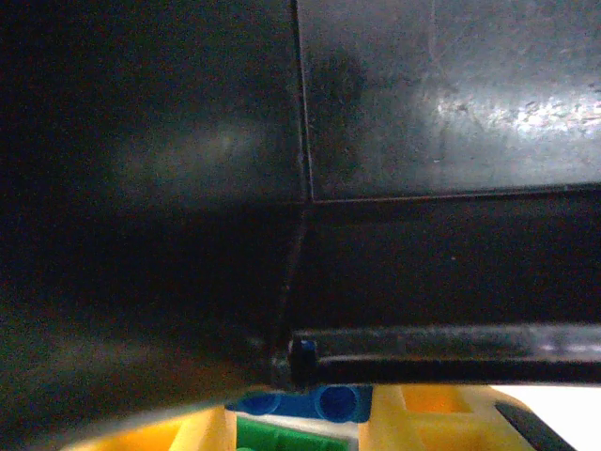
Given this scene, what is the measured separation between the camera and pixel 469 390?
0.221 ft

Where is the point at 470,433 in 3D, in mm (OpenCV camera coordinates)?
(28, 32, 58)

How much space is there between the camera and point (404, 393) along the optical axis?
71mm

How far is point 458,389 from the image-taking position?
6.8 cm

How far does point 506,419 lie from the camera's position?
5.9 cm

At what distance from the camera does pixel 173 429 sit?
59 millimetres

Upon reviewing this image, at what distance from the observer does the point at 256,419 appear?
0.403ft

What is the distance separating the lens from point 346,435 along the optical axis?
119 mm

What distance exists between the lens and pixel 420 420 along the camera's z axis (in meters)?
0.059

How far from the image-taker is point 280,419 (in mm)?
122
